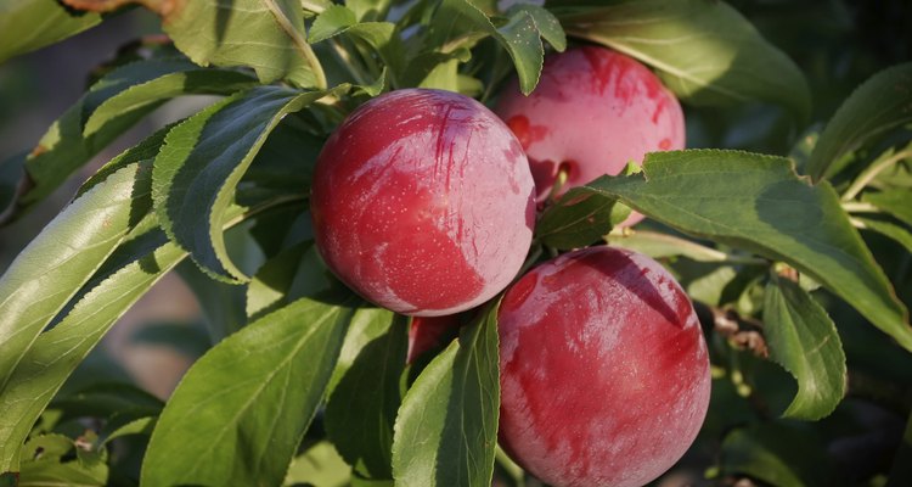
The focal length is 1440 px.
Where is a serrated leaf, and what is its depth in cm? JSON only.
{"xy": [72, 124], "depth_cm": 38.2}
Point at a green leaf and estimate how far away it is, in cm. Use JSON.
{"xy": [215, 169], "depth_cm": 31.0}
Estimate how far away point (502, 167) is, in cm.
32.2
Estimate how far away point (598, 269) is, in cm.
34.1
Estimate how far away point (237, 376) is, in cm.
36.0
